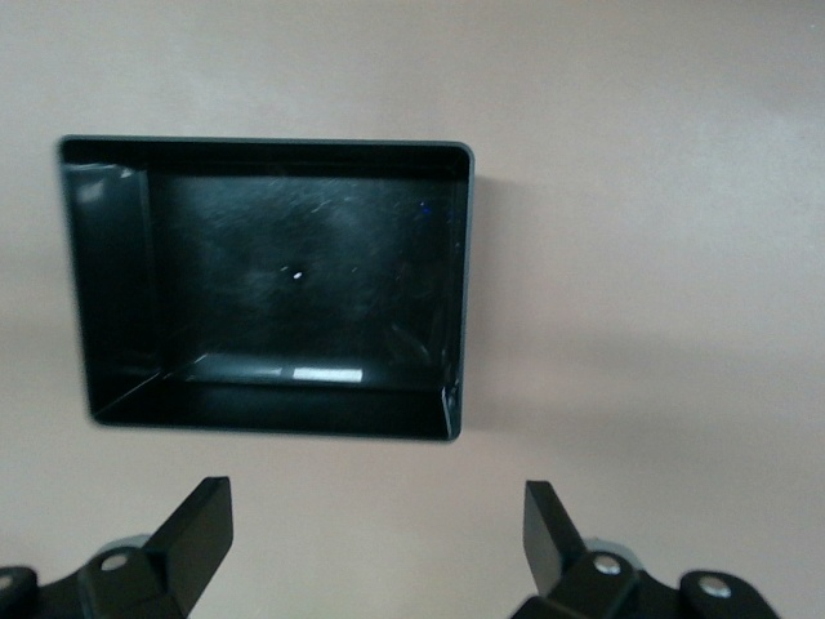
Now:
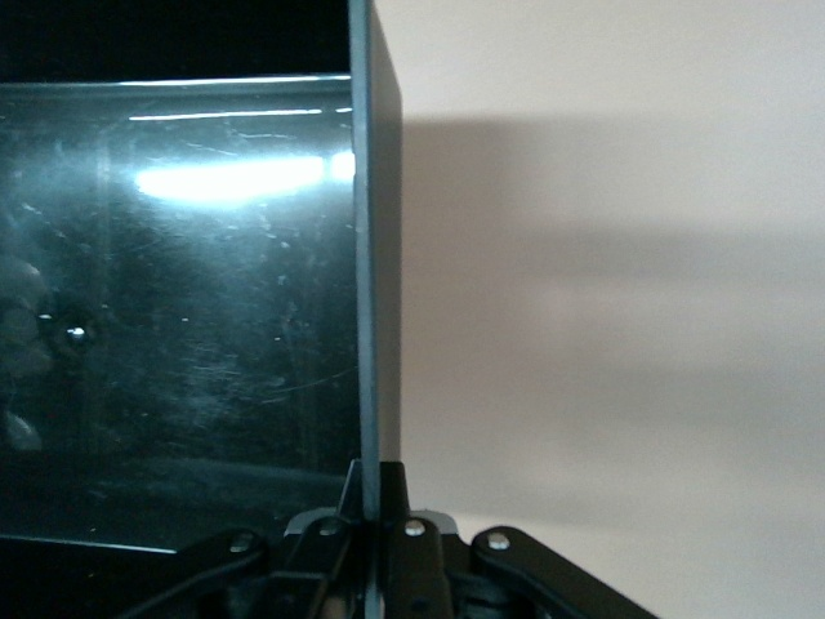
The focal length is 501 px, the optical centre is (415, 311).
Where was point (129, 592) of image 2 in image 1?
on the gripper
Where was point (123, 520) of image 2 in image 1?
out of view
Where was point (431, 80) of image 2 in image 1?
[210, 95]
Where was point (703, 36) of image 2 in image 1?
[356, 94]
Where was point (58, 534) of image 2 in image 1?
out of view
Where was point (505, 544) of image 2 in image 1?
on the gripper
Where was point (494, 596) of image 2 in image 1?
on the gripper
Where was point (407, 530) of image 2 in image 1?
on the gripper
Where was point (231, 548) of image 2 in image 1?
on the gripper
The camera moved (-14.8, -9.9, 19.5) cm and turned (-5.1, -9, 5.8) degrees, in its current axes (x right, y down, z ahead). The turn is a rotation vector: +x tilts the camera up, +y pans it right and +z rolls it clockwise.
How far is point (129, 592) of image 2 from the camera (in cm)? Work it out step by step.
Match in image 1: it moves with the camera, so can't triangulate
Estimated depth ≈ 9.6 cm
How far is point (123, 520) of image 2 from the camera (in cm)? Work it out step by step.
Match in image 1: out of view, so can't triangulate
Estimated depth ≈ 23.3 cm
